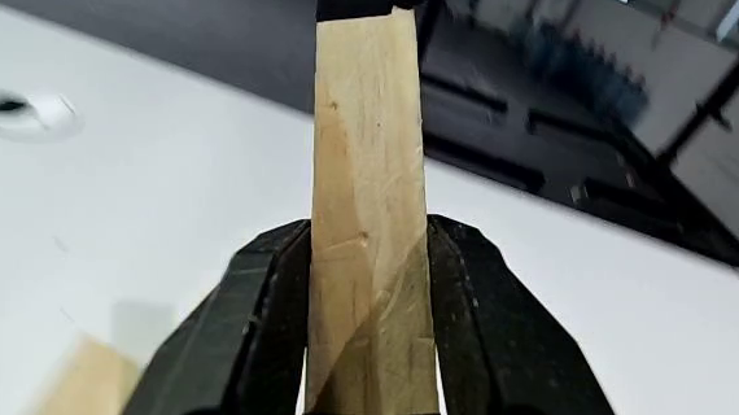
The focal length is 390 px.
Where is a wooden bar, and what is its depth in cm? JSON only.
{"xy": [368, 148], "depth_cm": 10.1}
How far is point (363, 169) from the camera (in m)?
0.10
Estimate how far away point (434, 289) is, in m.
0.09
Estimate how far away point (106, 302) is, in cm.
20.8
